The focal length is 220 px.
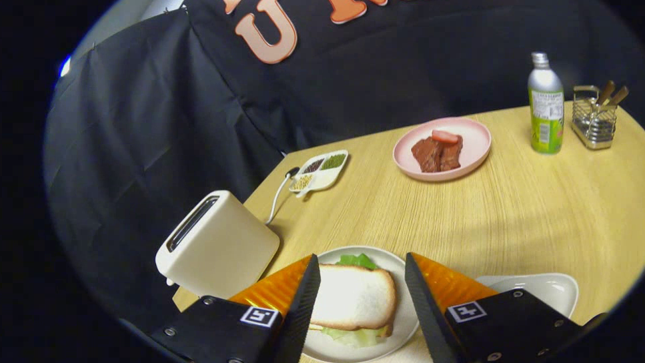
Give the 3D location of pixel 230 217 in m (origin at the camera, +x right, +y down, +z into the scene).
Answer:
(-0.156, 0.070, 0.341)

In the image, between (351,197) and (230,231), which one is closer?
(230,231)

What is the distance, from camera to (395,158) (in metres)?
0.423

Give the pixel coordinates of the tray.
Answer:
(543,289)

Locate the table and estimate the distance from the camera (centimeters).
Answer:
[528,214], 19.0 centimeters

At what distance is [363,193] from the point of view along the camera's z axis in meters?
0.431

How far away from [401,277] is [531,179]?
25.9 cm

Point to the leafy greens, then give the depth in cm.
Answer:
[357,260], 27.9 cm

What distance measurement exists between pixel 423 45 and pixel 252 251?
671 millimetres

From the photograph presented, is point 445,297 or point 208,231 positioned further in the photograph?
point 208,231

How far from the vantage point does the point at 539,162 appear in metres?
0.225

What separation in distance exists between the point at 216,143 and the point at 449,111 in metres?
1.057

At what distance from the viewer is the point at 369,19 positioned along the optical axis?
434mm

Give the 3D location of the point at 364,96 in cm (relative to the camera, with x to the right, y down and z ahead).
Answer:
(12.9, -31.8, 65.3)

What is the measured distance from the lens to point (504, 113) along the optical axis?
36.3cm

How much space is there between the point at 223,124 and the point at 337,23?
2.614 feet

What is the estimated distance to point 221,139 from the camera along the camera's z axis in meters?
1.041

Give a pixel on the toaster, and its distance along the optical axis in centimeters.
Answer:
(216, 246), 31.2 centimeters

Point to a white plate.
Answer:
(394, 334)

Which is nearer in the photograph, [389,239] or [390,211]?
[389,239]

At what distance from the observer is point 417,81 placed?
512 millimetres

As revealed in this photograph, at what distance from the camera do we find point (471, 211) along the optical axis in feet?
0.843
